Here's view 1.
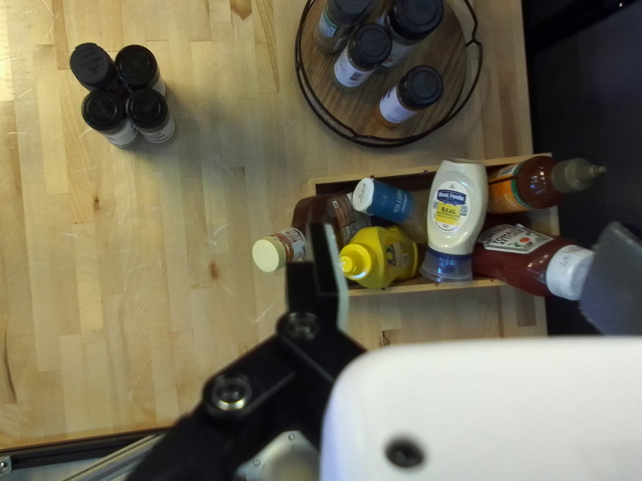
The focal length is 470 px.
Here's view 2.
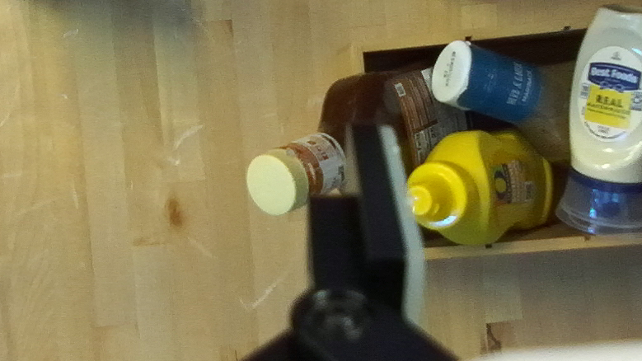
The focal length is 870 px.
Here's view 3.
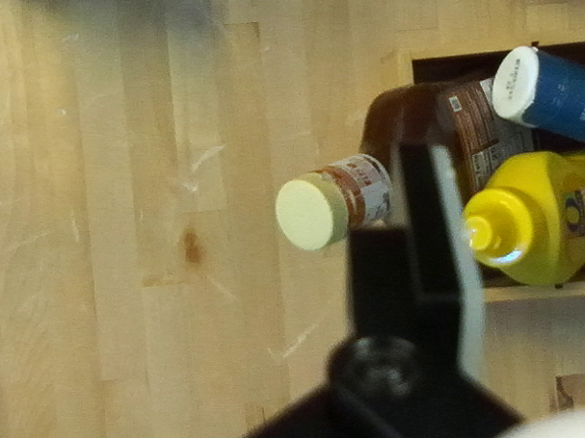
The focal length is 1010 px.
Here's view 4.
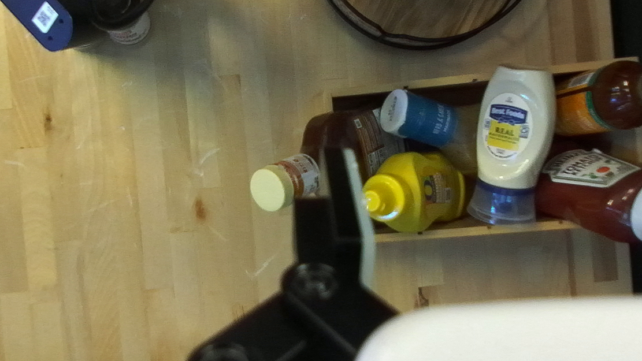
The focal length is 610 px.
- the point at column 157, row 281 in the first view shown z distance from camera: 59.3 cm.
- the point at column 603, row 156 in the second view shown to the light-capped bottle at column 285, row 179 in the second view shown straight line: 20.4 cm.
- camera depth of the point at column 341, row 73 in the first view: 56.9 cm.
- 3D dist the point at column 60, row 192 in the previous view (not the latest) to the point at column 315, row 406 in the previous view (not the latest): 51.7 cm.
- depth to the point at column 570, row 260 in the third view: 53.7 cm.
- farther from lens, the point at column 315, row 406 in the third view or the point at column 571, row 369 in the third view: The point at column 571, row 369 in the third view.
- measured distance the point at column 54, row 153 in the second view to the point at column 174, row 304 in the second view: 13.7 cm.
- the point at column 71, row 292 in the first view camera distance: 57.1 cm.
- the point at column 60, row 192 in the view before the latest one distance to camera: 61.5 cm.
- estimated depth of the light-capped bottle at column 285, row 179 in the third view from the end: 45.6 cm.
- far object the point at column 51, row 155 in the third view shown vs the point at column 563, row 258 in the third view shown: The point at column 51, row 155 in the third view shown.
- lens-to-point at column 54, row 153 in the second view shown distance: 60.2 cm.
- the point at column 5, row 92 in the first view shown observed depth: 55.0 cm.
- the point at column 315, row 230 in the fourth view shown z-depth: 14.1 cm.
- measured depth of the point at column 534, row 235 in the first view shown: 52.8 cm.
